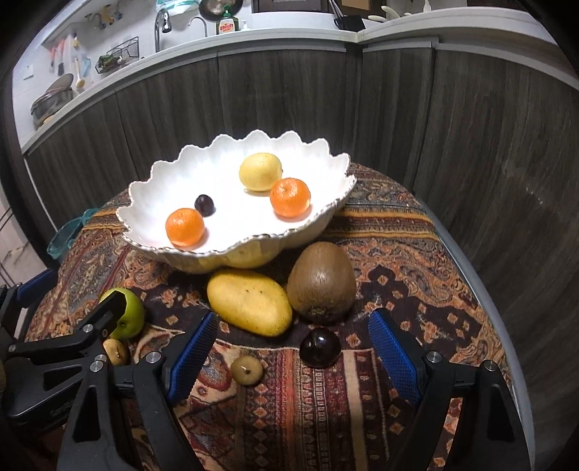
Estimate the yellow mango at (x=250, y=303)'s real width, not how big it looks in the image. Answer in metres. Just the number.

0.046

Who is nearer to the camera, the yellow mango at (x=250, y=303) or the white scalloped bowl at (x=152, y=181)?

yellow mango

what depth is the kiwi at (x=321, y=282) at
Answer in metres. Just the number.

0.148

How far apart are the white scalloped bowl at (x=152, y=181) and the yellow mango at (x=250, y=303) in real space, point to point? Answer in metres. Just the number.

0.246

